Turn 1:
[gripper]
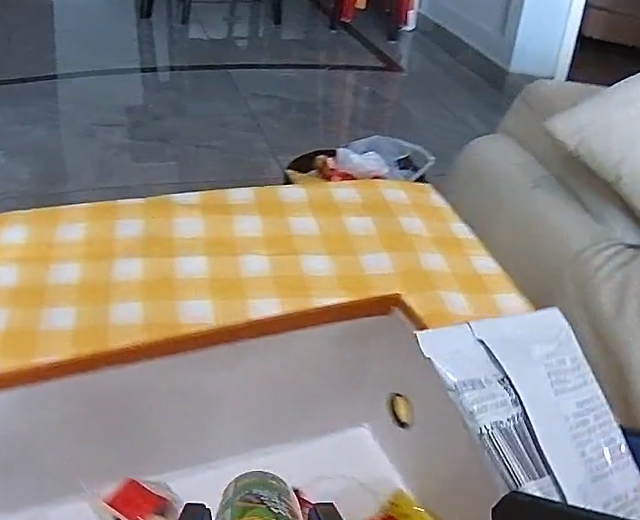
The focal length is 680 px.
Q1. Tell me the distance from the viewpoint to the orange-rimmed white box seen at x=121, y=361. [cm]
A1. ~33.2 cm

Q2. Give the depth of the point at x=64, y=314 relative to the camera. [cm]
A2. ~51.3 cm

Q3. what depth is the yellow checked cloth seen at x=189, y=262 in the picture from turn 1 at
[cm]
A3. ~58.8 cm

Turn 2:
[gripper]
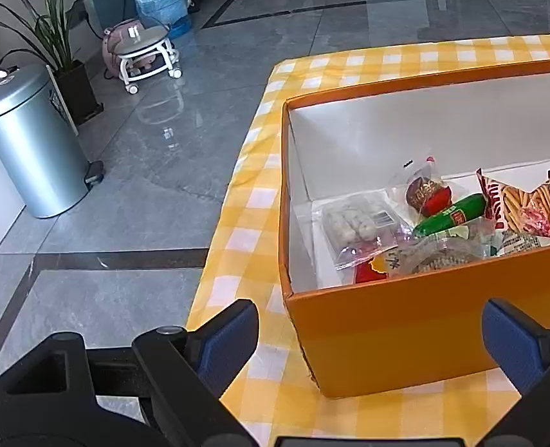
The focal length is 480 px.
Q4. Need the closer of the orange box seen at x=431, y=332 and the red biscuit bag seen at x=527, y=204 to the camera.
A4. the orange box

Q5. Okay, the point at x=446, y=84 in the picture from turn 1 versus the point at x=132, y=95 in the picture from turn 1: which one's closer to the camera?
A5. the point at x=132, y=95 in the picture from turn 1

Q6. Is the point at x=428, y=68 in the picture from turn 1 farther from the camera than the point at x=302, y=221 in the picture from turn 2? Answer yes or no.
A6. yes

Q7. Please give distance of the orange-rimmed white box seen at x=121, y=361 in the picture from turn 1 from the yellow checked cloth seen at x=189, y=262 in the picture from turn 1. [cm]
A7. ~26.1 cm

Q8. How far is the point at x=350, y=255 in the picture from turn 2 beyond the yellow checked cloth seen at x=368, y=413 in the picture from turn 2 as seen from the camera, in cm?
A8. ~7.0 cm

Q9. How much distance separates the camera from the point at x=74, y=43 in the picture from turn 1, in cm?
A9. ~241.0 cm

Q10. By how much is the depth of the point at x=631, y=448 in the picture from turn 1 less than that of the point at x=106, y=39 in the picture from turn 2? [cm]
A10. 171.4 cm

